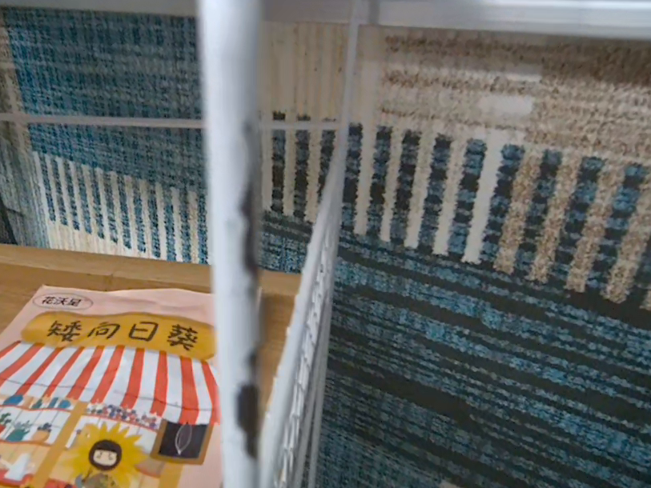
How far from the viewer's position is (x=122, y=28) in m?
0.332

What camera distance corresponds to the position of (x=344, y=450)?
1.306 feet

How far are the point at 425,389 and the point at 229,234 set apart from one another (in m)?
0.325

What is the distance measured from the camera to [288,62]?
0.988 ft

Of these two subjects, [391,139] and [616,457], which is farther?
[616,457]

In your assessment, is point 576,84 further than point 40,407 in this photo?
Yes

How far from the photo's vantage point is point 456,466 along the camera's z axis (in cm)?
36.3

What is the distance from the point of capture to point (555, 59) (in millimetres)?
257

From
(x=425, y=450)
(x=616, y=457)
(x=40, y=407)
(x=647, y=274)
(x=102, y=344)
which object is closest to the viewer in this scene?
(x=40, y=407)

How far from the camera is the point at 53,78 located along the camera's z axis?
14.76 inches

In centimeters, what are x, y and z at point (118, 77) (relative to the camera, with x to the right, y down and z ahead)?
(-14.2, -10.8, 35.1)

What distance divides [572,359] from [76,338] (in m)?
0.244

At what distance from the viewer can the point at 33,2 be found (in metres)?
0.310

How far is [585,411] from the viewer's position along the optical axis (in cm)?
31.8

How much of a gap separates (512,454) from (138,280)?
0.766 feet

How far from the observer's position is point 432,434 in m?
0.363

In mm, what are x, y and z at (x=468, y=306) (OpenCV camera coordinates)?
(71, 31, 320)

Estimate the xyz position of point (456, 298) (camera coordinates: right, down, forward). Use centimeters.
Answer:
(6.5, 2.8, 32.1)

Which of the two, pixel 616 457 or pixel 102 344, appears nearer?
pixel 102 344

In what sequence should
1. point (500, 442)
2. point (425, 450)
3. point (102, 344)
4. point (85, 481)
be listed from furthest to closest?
point (425, 450) → point (500, 442) → point (102, 344) → point (85, 481)

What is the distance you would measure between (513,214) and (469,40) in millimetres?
80

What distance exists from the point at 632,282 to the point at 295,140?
0.170 metres

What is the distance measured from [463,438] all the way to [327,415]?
3.47 inches
